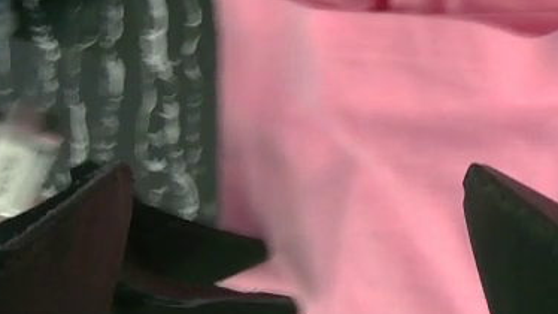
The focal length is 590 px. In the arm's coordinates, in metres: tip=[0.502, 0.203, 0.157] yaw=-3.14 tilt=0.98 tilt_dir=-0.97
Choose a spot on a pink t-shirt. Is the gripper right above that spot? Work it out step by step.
Pink t-shirt: pixel (446, 111)
Spot straight below the gripper: (496, 118)
Error right in the picture ~ -0.023 m
Error up in the picture ~ 0.001 m
Picture right, in the arm's axes = (cos(yaw), sin(yaw)) = (cos(-3.14), sin(-3.14)) = (-1.000, -0.002)
Picture up, in the arm's axes = (-sin(yaw), cos(yaw)) = (0.002, -1.000)
Move = error right * picture right + error up * picture up = -0.023 * (-1.000, -0.002) + 0.001 * (0.002, -1.000) = (0.023, -0.001) m
New position = tip + move = (0.502, 0.203) + (0.023, -0.001) = (0.525, 0.202) m
Distance to move = sqrt(0.023**2 + (-0.001)**2) = 0.023 m
Lined up (within 0.02 m)? 0.023 >= 0.02, so no
